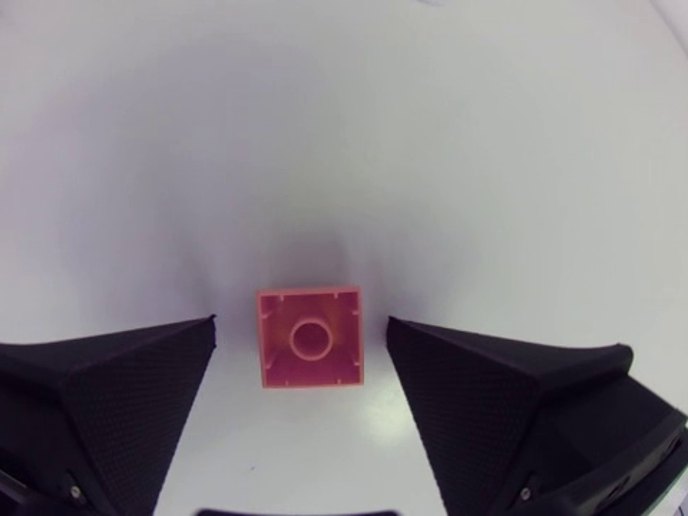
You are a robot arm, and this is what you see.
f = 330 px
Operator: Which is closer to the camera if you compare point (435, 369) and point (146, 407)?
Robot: point (146, 407)
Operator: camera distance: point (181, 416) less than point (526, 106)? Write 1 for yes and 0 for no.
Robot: 1
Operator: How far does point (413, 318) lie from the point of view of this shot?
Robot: approx. 12.0 centimetres
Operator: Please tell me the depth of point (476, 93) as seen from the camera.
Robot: approx. 12.5 centimetres
